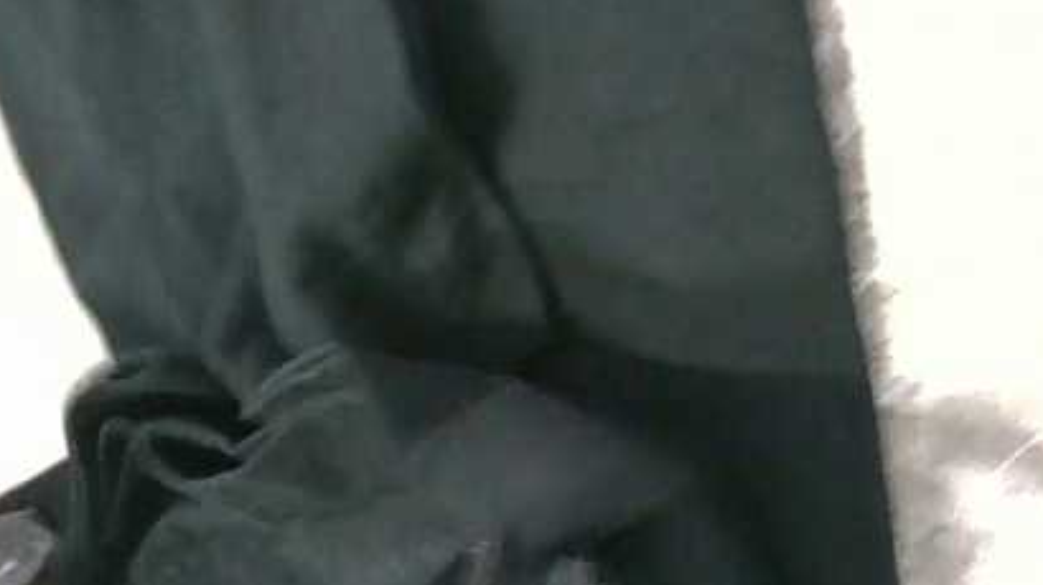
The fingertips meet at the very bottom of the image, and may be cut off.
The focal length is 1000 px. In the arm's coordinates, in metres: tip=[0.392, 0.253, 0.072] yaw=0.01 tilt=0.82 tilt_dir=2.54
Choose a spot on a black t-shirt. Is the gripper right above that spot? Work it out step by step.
Black t-shirt: at (576, 164)
Where the gripper would land: (682, 470)
Error right in the image ~ -0.030 m
Error up in the image ~ 0.048 m
Image right, in the arm's axes = (cos(yaw), sin(yaw)) = (cos(0.01), sin(0.01)) = (1.000, 0.010)
Image up, in the arm's axes = (-sin(yaw), cos(yaw)) = (-0.010, 1.000)
Move = error right * image right + error up * image up = -0.030 * (1.000, 0.010) + 0.048 * (-0.010, 1.000) = (-0.030, 0.048) m
Goal = tip + move = (0.392, 0.253) + (-0.030, 0.048) = (0.362, 0.301) m
Distance to move = sqrt((-0.030)**2 + 0.048**2) = 0.057 m
Lined up (within 0.02 m)? 0.057 >= 0.02, so no
